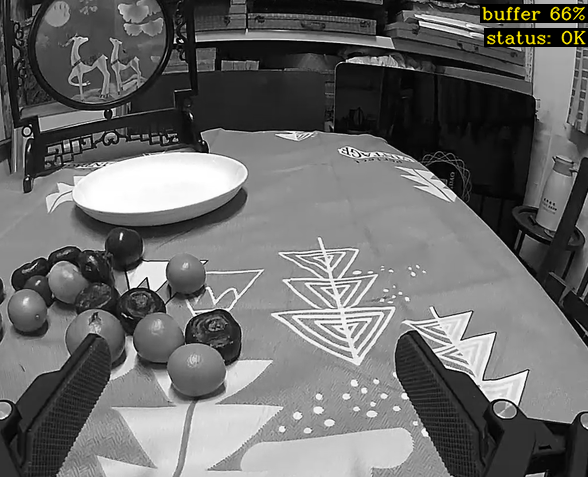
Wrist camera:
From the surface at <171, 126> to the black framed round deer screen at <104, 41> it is 9.8 inches.
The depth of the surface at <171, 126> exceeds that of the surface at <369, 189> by 7.2 inches.
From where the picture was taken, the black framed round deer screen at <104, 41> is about 21.8 inches away.
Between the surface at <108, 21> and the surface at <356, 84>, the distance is 38.3 inches.
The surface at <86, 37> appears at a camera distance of 20.8 inches.
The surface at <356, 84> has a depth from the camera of 50.2 inches.
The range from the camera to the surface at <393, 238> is 16.2 inches.
